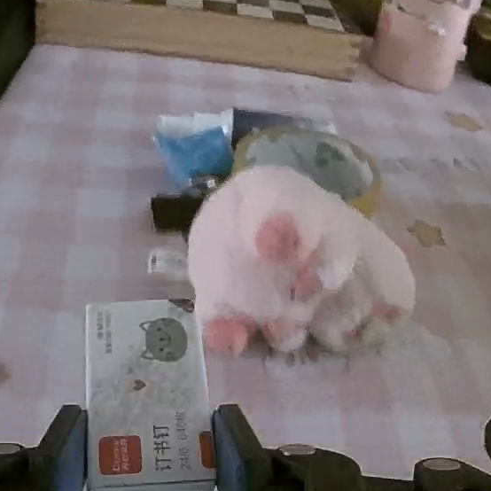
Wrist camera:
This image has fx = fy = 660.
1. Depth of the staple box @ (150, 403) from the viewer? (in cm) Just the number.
15.1
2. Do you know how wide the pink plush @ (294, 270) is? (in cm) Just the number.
10.0
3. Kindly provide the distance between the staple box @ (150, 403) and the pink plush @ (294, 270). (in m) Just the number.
0.136
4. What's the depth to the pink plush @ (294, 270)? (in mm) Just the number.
270
